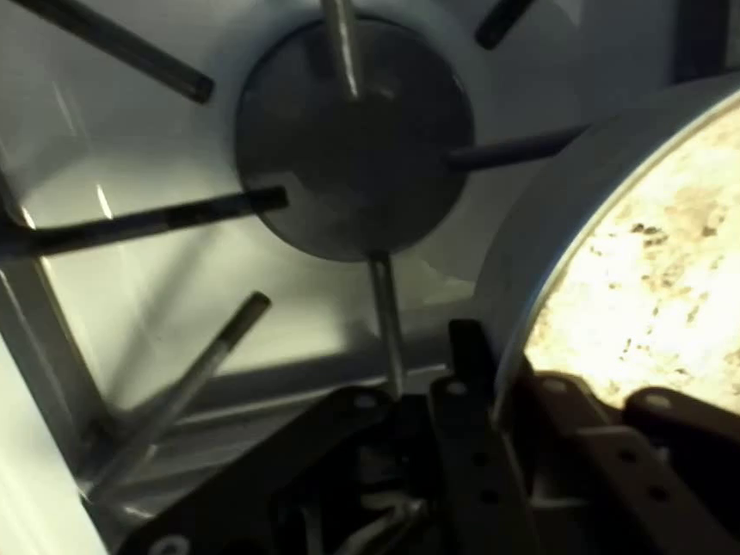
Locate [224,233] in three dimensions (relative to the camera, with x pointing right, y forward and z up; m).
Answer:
(-0.054, 0.235, 0.016)

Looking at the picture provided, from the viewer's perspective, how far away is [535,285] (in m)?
0.117

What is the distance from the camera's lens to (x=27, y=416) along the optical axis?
23.6cm

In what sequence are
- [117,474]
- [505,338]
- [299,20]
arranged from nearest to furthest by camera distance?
[505,338]
[299,20]
[117,474]

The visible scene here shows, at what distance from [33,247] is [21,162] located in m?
0.044

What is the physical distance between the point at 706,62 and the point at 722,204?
63 millimetres

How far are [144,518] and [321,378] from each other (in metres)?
0.091

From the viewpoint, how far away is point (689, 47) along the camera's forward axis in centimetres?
21.2

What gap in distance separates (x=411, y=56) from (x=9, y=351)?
173 mm

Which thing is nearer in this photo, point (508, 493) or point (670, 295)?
point (508, 493)

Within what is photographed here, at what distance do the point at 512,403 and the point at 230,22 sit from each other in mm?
148

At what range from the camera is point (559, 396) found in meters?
0.124

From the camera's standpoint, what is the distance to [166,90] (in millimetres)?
209

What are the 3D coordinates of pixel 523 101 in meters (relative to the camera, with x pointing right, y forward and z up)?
(0.053, 0.220, 0.061)

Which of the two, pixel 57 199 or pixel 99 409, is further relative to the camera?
pixel 99 409

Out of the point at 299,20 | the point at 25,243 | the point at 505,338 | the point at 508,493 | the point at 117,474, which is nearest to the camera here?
the point at 508,493

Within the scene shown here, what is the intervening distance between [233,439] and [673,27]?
0.216 metres

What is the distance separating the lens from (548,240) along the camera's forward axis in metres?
0.124

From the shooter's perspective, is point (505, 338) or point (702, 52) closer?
point (505, 338)

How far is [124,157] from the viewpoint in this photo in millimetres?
219

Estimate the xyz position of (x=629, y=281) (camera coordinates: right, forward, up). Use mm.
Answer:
(74, 182, -1)

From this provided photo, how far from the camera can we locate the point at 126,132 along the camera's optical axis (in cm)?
21.5

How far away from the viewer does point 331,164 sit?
0.213 meters
